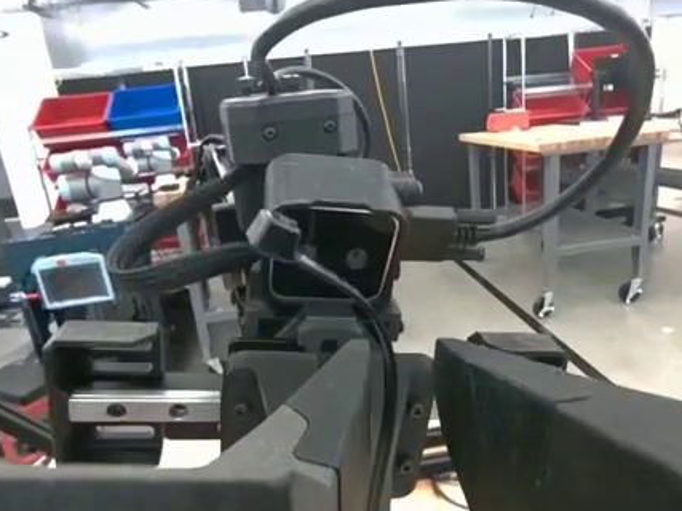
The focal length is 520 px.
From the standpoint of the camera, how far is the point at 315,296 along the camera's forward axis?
19.6 centimetres

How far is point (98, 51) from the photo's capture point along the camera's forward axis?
15.562 feet

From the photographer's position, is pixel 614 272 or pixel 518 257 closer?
pixel 614 272

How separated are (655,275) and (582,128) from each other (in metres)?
1.08

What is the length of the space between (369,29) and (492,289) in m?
2.65

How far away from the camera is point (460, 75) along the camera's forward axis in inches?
182.50

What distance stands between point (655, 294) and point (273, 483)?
3598 mm

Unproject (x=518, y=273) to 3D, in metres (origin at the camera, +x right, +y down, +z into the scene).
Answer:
(1.262, 0.132, 3.648)

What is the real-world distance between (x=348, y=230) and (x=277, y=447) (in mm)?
126

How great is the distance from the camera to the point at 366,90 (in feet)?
15.20

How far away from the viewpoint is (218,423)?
0.603ft

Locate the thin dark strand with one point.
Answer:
(392, 398)

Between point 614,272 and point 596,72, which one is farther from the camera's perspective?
point 596,72

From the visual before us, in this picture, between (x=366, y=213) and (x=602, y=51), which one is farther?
(x=602, y=51)

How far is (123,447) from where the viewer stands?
0.19 meters

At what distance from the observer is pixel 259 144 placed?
229mm

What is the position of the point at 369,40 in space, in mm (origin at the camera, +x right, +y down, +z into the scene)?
(257, -1903, 4625)

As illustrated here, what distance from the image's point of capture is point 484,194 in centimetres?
426.1
